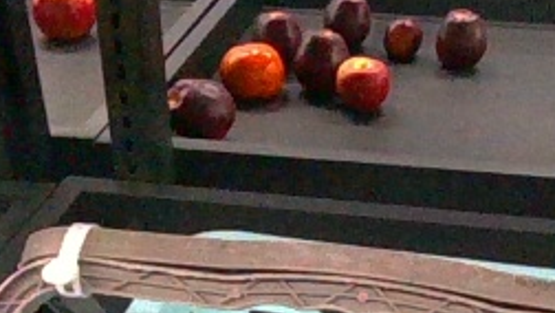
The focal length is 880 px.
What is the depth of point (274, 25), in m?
1.341
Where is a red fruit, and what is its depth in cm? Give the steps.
Pixel: (364, 80)
Endpoints: (335, 85), (390, 85)
Apparent size = 390 - 335 = 55 px
Real size ≈ 7.6 cm
Distance from the camera = focal length · real size / apparent size = 880 · 7.6 / 55 = 121.6 cm
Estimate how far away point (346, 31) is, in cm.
142.5
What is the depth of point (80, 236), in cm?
33.3
